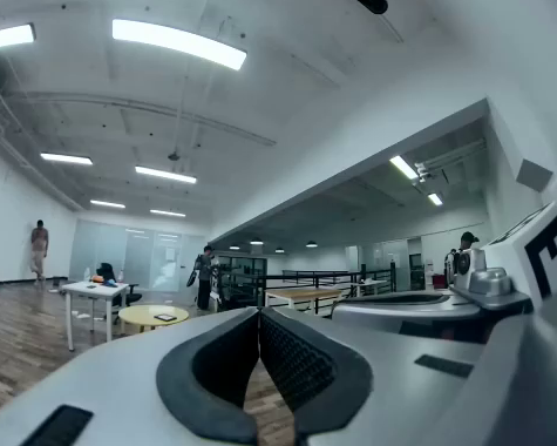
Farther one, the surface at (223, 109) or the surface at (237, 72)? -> The surface at (223, 109) is farther.
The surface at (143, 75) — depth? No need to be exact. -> About 157 centimeters.
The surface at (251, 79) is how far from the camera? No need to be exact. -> 200 centimeters from the camera.
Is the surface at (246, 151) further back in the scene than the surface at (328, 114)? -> Yep.
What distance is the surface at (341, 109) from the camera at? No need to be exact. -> I'd say 189 centimeters.
